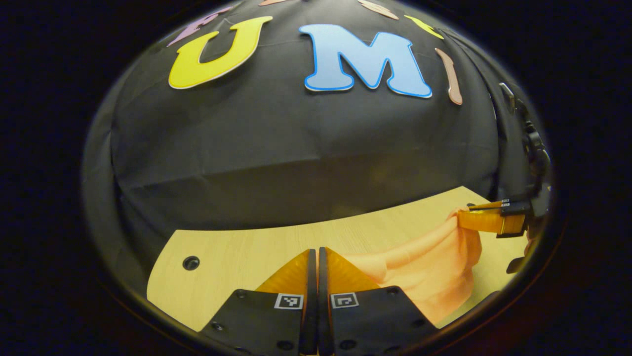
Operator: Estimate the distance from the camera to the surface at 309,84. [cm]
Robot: 30.2 centimetres
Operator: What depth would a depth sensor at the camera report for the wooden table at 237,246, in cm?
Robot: 32.4 centimetres
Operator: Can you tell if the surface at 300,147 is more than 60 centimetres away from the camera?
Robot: no
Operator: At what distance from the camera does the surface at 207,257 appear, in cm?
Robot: 27.4 centimetres
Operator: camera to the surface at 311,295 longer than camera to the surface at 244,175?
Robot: no
